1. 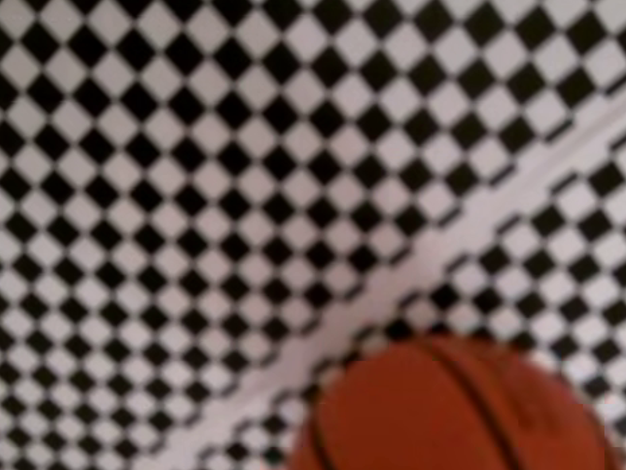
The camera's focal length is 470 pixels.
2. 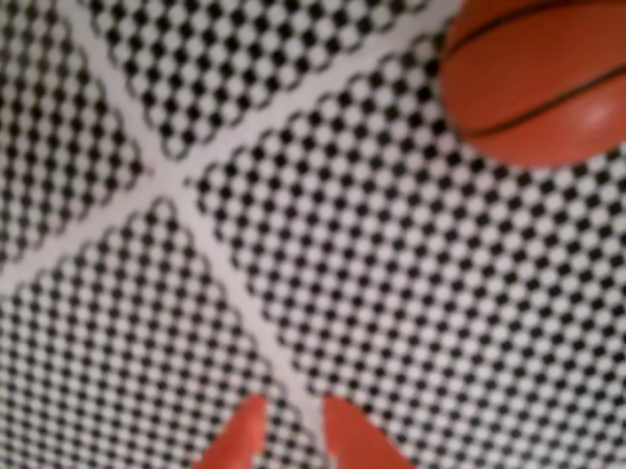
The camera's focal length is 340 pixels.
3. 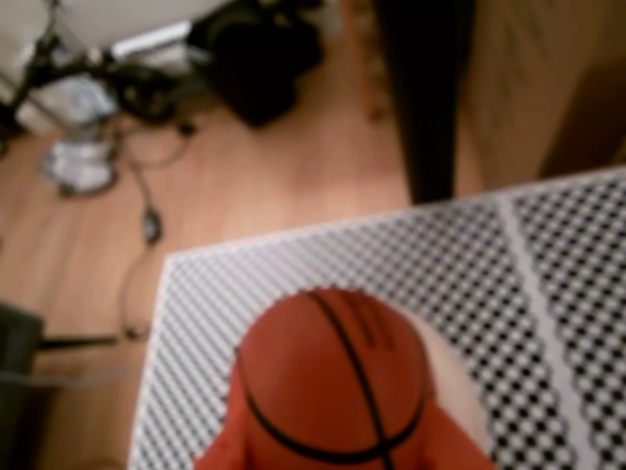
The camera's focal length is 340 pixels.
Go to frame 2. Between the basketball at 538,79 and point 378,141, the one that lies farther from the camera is point 378,141.
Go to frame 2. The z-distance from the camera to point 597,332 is 14 cm.
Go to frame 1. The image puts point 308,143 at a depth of 9 cm.
